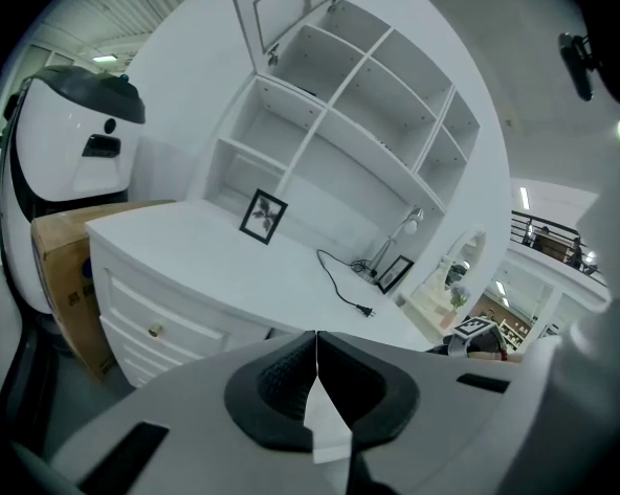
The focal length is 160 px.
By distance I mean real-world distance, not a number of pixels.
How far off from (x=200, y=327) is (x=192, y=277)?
0.09 m

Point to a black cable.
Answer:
(337, 287)

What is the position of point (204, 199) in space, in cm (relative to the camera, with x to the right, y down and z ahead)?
(-41.9, -19.4, 55.5)

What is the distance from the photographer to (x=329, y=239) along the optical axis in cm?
83.9

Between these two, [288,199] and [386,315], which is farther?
[288,199]

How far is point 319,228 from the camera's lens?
0.81 m

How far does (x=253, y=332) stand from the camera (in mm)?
237

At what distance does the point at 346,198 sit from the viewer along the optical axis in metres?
0.78

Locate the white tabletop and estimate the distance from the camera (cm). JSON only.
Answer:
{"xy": [192, 251], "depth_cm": 27.1}

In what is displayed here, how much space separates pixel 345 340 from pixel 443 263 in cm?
136.2

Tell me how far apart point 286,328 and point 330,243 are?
0.64m

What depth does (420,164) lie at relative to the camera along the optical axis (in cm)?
52.4

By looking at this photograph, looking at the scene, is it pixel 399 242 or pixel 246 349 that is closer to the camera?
pixel 246 349

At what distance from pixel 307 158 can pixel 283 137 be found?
5.75 inches

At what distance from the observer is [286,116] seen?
577mm

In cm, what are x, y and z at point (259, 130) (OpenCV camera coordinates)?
(-23.1, -53.0, 60.7)

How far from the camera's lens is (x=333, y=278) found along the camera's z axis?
1.805 feet

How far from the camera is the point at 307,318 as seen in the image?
28.3cm

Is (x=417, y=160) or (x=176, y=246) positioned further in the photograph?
(x=417, y=160)
